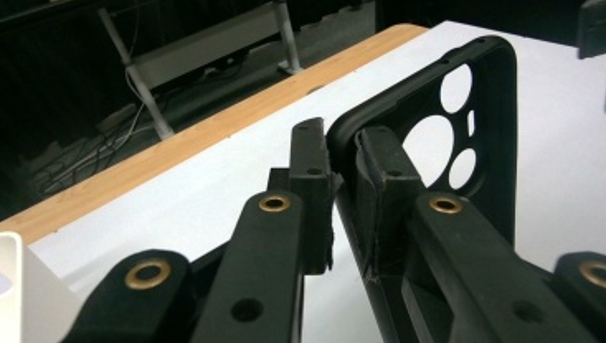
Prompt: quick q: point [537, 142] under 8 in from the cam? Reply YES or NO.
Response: NO

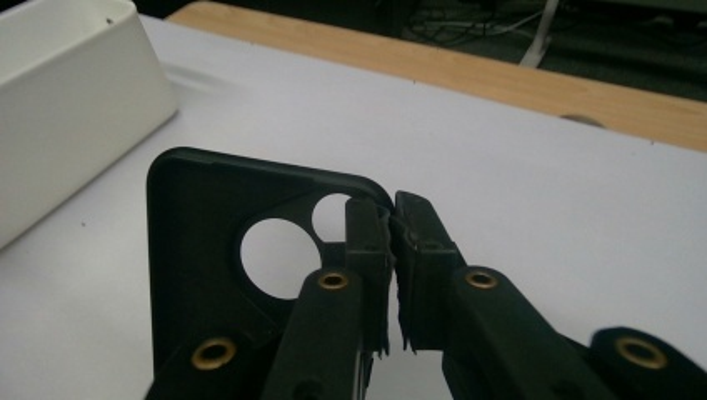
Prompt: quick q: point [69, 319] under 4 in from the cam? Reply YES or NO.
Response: NO

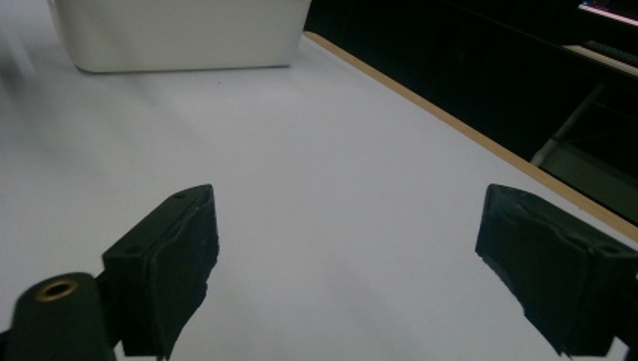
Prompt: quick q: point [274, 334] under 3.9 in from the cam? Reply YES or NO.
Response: NO

